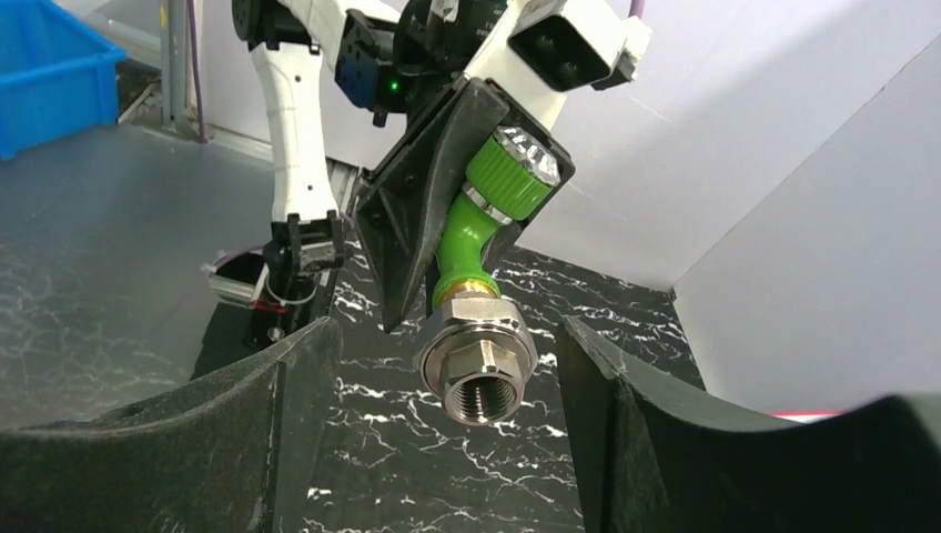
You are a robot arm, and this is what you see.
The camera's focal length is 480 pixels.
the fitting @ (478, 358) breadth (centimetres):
4
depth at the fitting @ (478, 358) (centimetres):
15
